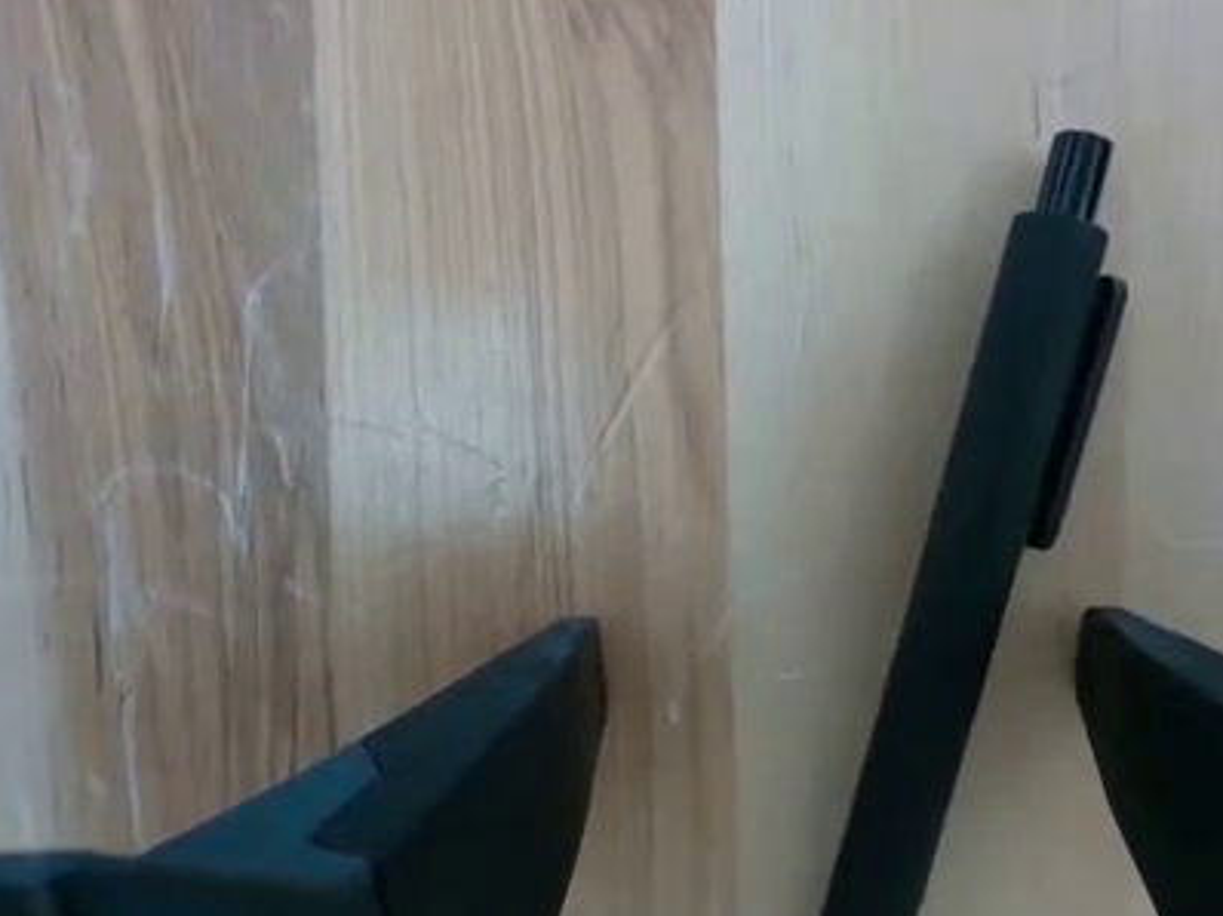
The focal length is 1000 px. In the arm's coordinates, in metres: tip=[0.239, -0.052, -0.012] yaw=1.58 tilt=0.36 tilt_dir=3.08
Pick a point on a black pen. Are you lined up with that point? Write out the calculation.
Black pen: pixel (997, 447)
Where the gripper would land: (833, 657)
Gap right in the picture: about 0.015 m
Gap up in the picture: about 0.023 m
Picture right, in the arm's axes = (cos(yaw), sin(yaw)) = (cos(1.58), sin(1.58)) = (-0.009, 1.000)
Picture up, in the arm's axes = (-sin(yaw), cos(yaw)) = (-1.000, -0.009)
Move = gap right * picture right + gap up * picture up = 0.015 * (-0.009, 1.000) + 0.023 * (-1.000, -0.009) = (-0.023, 0.015) m
New position = tip + move = (0.239, -0.052) + (-0.023, 0.015) = (0.216, -0.037) m
Distance to move = sqrt((-0.023)^2 + 0.015^2) = 0.027 m
Lined up (within 0.02 m)? 0.027 >= 0.02, so no
